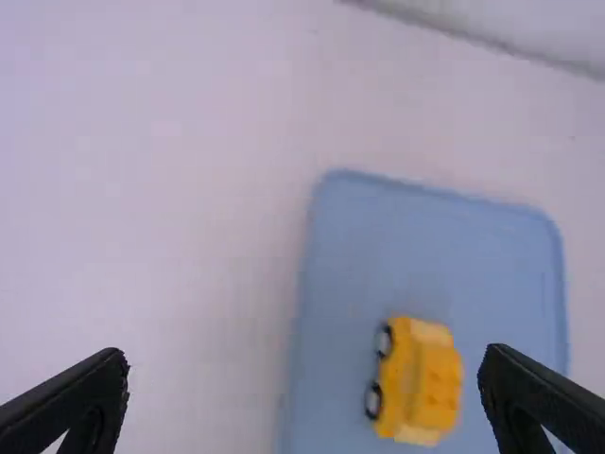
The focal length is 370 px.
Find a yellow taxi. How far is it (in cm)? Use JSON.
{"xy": [423, 381], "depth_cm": 26.9}
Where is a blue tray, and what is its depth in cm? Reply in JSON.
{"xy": [350, 217], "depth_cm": 34.8}
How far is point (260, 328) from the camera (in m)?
0.313
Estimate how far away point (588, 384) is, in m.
0.375
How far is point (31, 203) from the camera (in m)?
0.290
